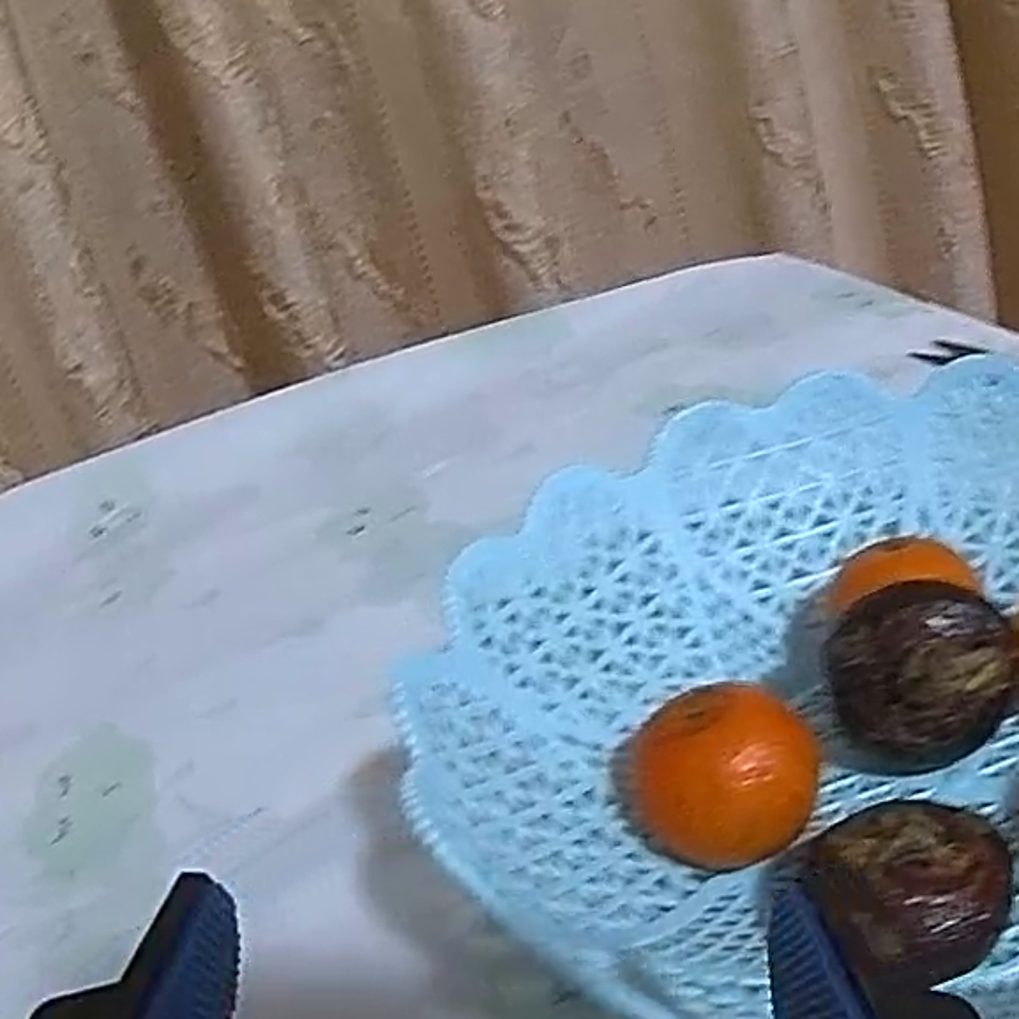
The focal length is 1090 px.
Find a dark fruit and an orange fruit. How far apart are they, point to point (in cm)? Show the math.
Dark fruit: pixel (922, 656), depth ≈ 20.4 cm
Orange fruit: pixel (726, 760), depth ≈ 19.9 cm
Gap across the image ≈ 4.6 cm
Depth gap = 20.4 − 19.9 = 0.5 cm
Distance = √(gap across the image² + depth gap²) = √(4.6² + 0.5²) = 4.6 cm
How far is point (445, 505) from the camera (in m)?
0.40
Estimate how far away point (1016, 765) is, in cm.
21.2
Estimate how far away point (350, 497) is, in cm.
43.5
